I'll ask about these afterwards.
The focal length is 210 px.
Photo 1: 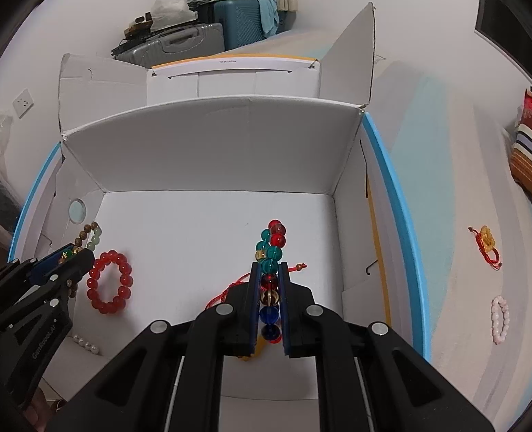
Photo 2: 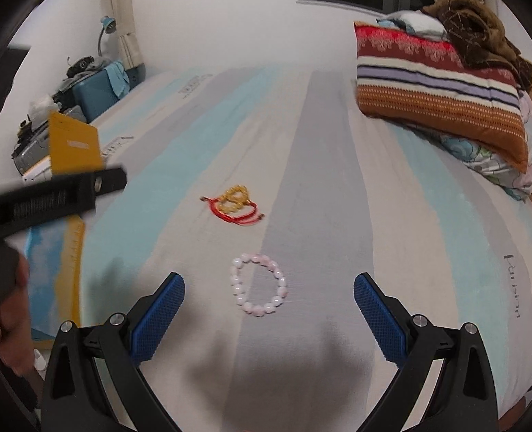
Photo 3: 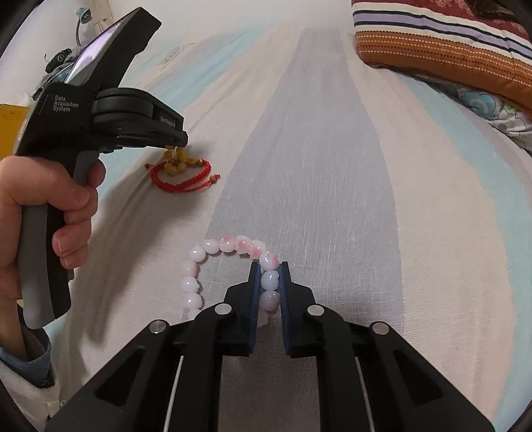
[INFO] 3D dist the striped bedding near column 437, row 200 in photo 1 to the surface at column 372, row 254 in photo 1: 0.233 meters
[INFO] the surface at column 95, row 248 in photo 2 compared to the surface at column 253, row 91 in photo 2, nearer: the surface at column 95, row 248 in photo 2
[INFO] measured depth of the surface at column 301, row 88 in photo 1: 0.325 meters
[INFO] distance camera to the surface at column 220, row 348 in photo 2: 0.183 meters
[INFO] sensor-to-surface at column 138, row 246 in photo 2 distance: 0.261 meters
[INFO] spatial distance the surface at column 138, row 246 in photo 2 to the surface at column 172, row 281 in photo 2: 0.215 meters
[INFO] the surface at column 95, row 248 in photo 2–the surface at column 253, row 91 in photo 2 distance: 0.724 meters
